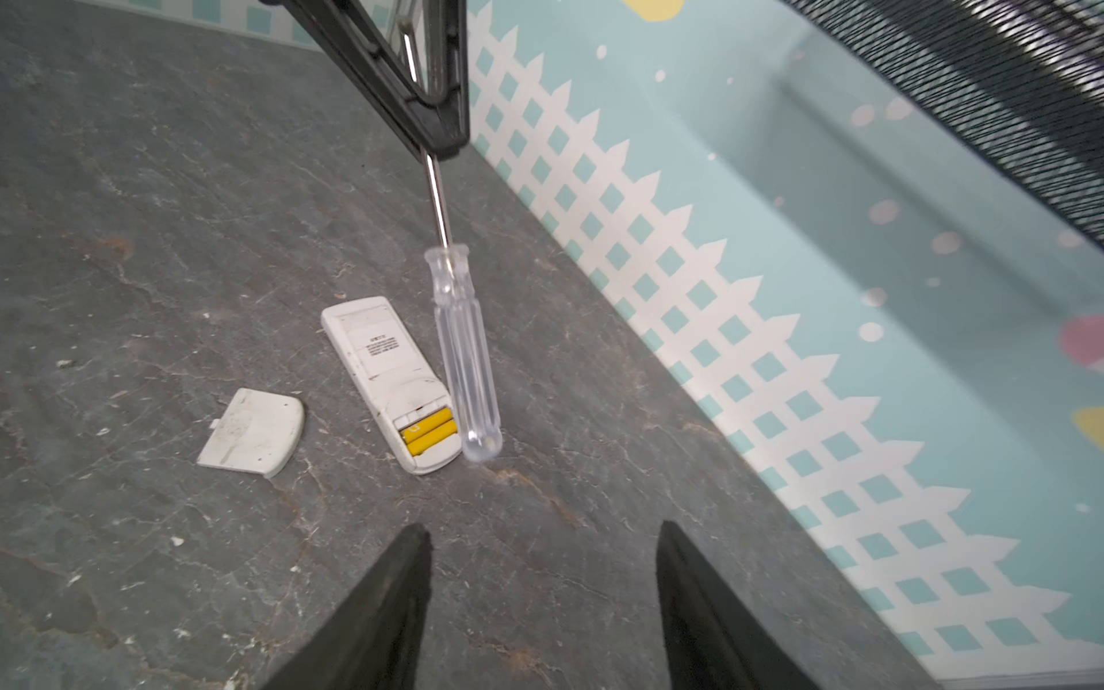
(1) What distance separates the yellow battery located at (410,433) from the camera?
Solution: 28.3 centimeters
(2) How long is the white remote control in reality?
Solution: 14.7 centimeters
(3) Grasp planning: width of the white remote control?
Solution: 5.5 centimeters
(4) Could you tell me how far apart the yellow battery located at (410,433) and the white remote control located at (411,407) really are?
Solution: 1.9 centimeters
